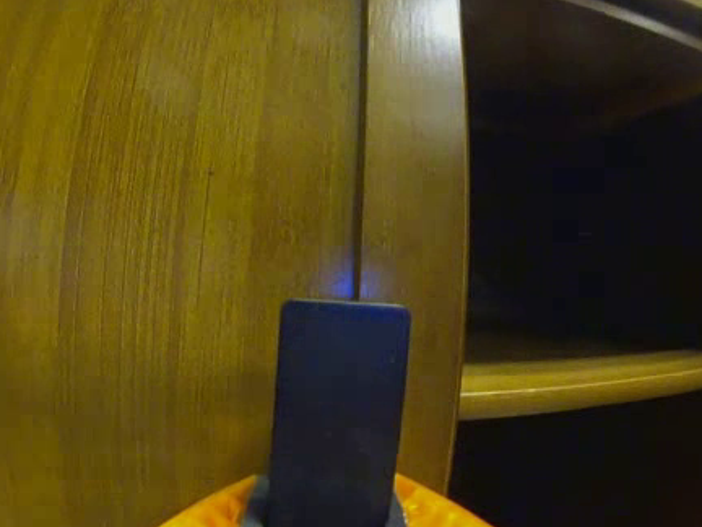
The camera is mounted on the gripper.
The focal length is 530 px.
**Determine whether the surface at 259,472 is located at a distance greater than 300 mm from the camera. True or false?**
false

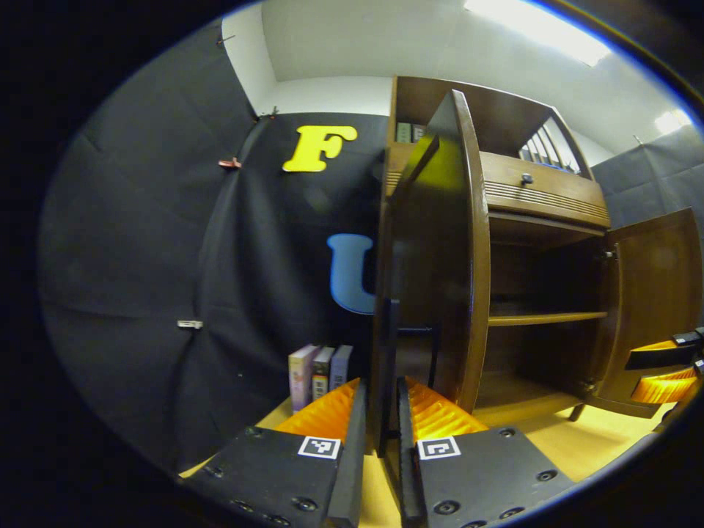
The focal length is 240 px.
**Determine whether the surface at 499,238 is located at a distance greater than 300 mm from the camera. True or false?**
true

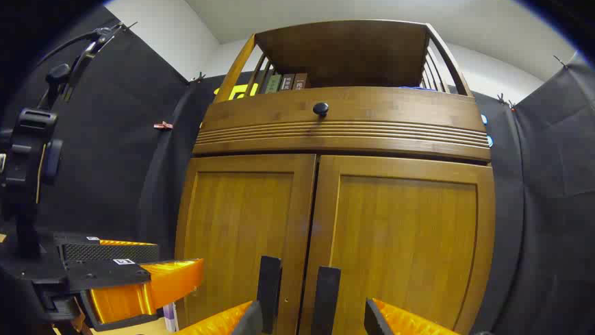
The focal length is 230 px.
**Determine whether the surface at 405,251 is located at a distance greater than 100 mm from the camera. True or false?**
true

